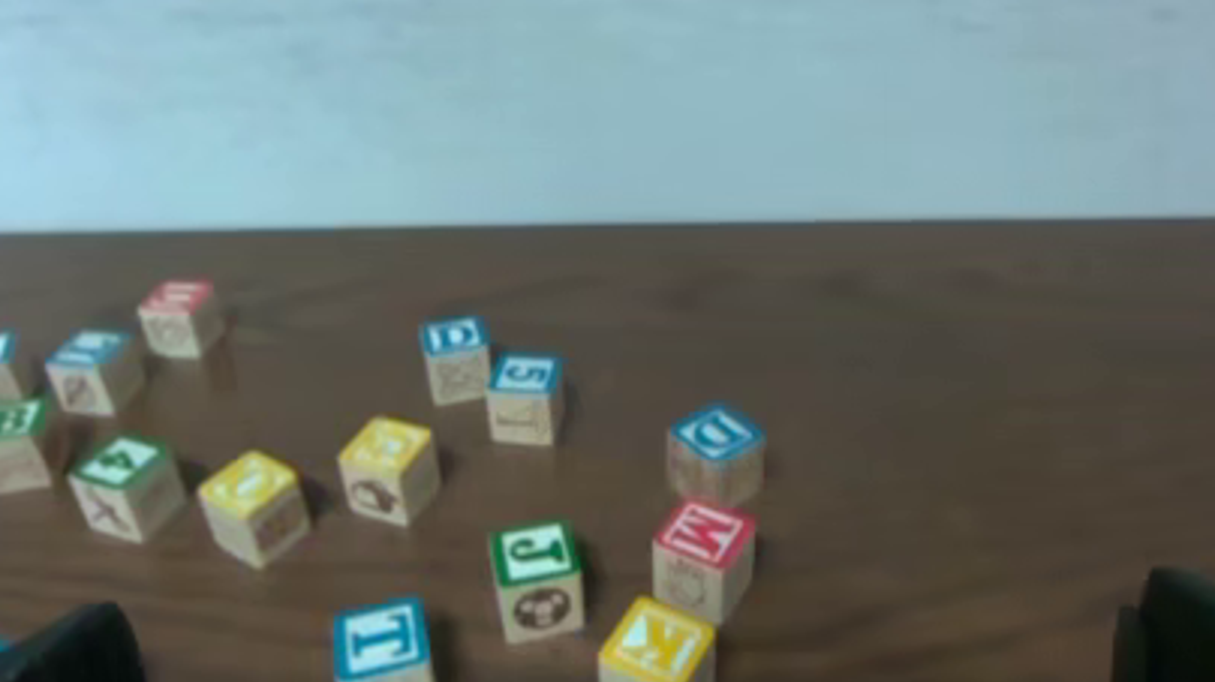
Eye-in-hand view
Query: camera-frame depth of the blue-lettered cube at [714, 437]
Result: 412 mm
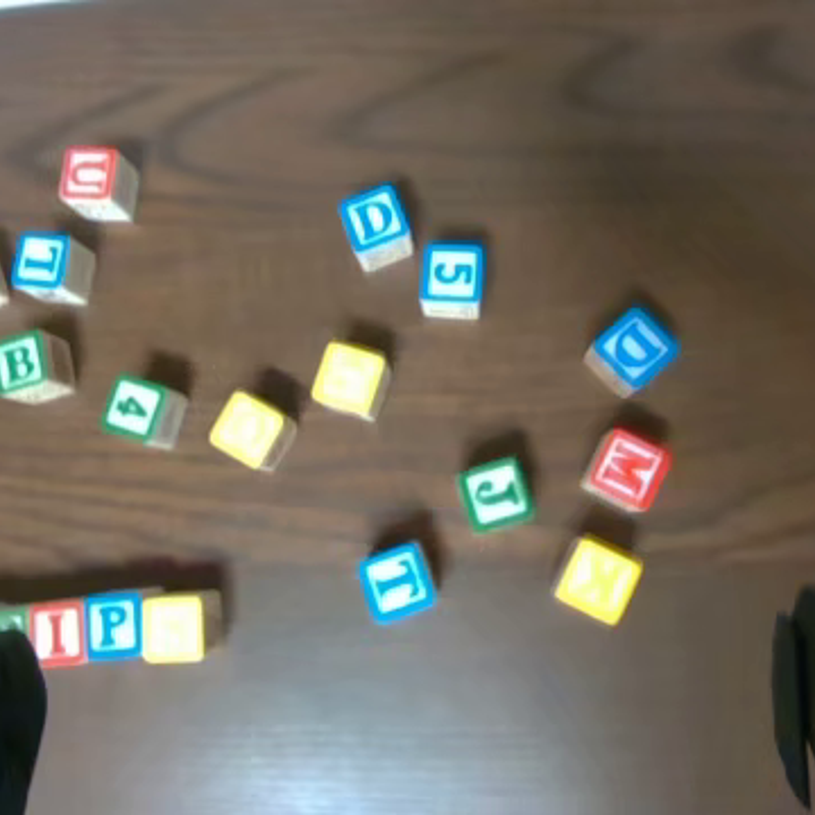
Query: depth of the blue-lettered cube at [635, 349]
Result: 353 mm
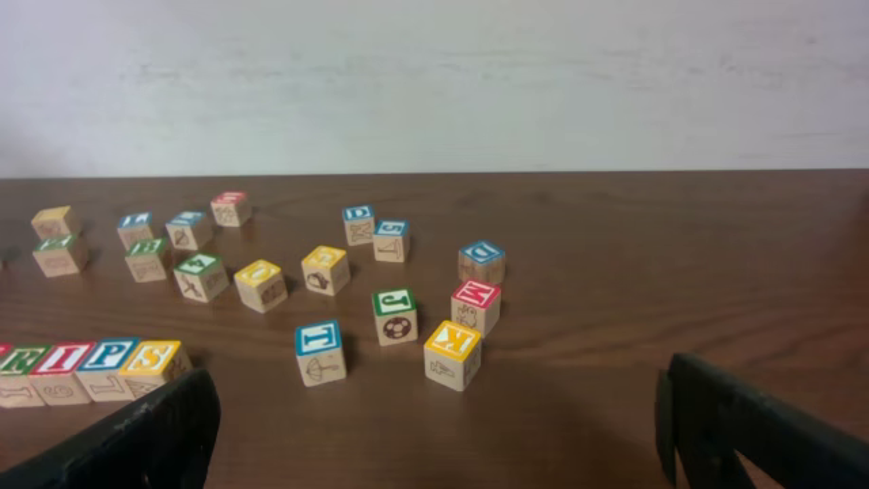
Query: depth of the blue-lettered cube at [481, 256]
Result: 385 mm
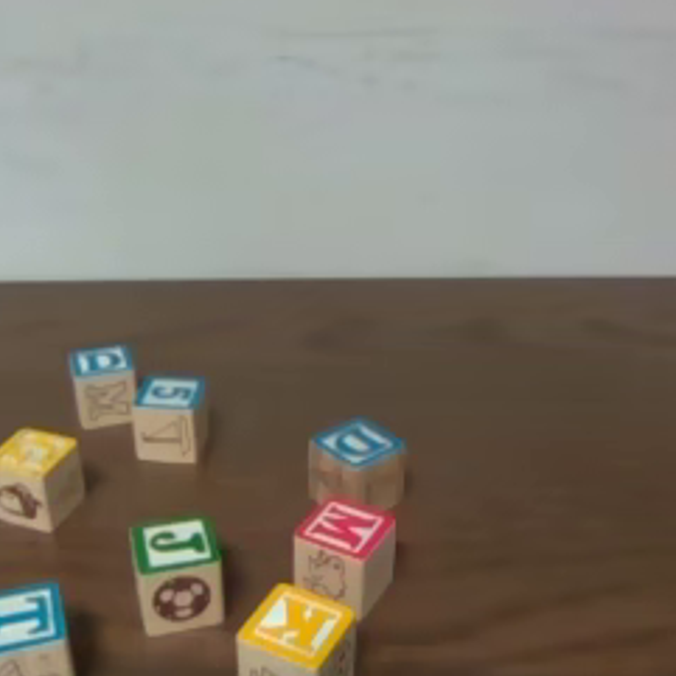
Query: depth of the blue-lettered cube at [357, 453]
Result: 383 mm
